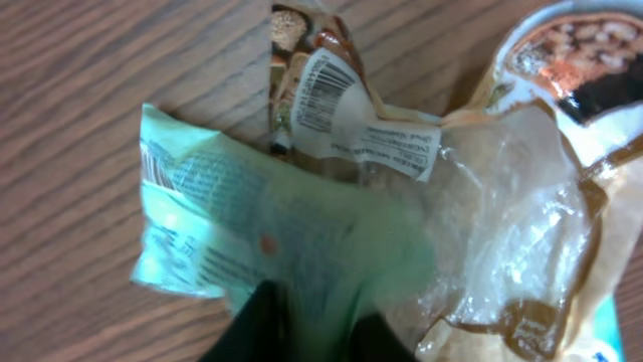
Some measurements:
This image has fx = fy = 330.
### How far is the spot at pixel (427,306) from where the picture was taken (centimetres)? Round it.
~13 cm

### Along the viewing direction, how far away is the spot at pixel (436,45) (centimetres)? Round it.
~14 cm

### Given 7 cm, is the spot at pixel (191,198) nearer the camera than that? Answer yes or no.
no

